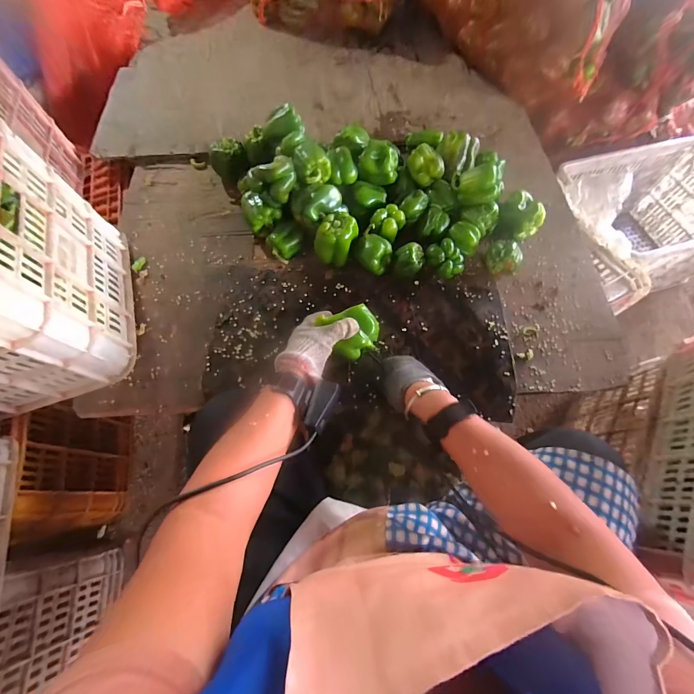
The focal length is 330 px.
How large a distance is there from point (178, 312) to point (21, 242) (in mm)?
239

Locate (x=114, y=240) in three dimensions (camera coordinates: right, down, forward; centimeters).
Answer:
(-46.4, -21.3, 66.0)

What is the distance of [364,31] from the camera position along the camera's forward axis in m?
0.975

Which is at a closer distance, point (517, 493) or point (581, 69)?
point (517, 493)

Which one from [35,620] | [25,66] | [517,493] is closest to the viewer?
[517,493]

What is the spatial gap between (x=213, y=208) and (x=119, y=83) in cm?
51.8

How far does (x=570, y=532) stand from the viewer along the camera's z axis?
11.62 inches

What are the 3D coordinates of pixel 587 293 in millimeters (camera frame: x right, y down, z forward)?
(480, -106, 658)

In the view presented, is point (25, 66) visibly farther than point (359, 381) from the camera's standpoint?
Yes

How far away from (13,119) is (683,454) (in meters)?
1.361

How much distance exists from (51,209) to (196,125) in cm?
45.9

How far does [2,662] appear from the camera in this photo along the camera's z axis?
48.2 centimetres

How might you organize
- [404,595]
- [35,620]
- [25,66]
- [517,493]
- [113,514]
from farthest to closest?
[25,66]
[113,514]
[35,620]
[517,493]
[404,595]

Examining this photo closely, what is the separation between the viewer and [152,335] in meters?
0.622

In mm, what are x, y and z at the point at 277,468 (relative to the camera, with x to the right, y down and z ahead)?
(-84, 148, 403)

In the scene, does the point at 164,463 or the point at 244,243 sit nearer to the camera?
the point at 244,243

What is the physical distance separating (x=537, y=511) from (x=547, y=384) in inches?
13.50

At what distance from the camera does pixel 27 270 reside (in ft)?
1.416

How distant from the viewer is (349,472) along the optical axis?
655 mm

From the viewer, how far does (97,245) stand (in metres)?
0.599

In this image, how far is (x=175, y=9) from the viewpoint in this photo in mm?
1064

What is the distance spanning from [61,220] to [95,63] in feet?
2.801

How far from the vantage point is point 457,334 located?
0.608 m
